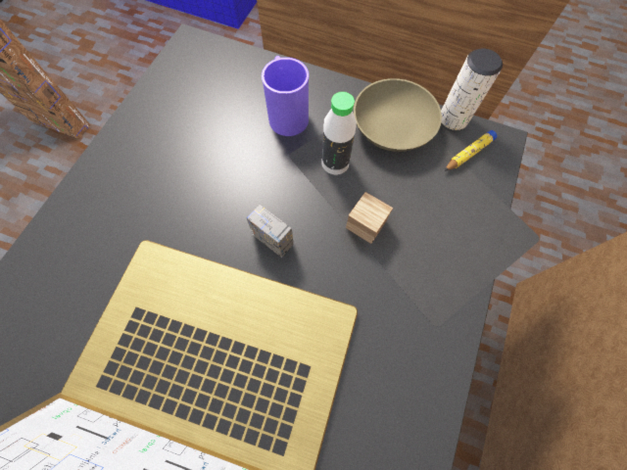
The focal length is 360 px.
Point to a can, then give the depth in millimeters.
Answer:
(470, 87), 561 millimeters

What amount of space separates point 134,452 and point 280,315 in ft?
0.756

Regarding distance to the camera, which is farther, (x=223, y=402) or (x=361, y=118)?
(x=361, y=118)

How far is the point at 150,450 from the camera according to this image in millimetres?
424

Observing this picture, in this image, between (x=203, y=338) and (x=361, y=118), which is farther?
(x=361, y=118)

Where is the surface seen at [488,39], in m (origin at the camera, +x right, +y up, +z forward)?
(0.419, 0.468, 0.871)

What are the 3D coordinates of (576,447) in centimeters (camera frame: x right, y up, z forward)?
(51.6, -41.8, 71.3)

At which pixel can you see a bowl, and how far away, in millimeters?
[397,115], 661 millimeters

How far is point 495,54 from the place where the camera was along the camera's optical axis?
0.544m

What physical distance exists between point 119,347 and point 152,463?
0.534 ft

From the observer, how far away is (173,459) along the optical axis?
0.421 metres

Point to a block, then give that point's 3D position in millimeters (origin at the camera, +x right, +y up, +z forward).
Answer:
(368,217), at (82, 25, 536)

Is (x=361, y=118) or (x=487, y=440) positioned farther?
(x=487, y=440)

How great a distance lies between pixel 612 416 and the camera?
2.161 feet

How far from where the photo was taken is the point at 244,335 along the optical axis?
0.507 metres

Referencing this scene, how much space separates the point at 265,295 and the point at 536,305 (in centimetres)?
89.5

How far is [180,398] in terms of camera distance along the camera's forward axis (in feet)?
1.562

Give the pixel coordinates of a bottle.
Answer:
(338,134)

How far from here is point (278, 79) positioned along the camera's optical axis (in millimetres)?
612

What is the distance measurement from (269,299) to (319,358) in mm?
109

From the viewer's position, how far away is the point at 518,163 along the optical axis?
631 mm
